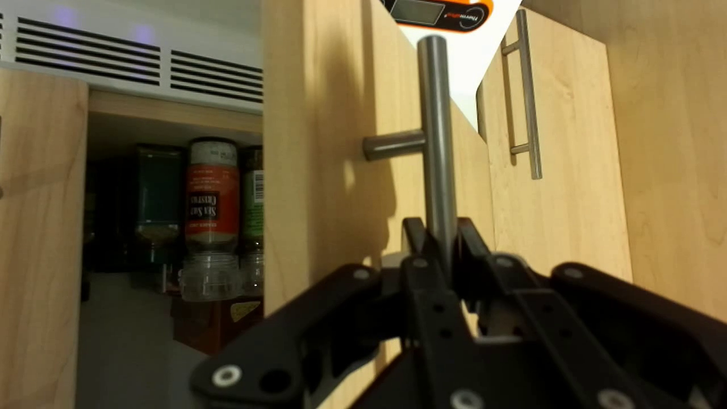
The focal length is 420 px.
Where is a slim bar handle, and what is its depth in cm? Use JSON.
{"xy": [437, 130], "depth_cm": 15.4}
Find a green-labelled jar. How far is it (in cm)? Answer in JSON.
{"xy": [253, 199], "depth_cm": 37.9}
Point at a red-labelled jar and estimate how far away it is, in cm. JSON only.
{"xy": [211, 199], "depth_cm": 34.3}
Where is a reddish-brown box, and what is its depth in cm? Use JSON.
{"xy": [210, 324], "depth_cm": 43.8}
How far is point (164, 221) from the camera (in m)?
0.353
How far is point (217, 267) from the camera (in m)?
0.350
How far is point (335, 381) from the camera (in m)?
0.112
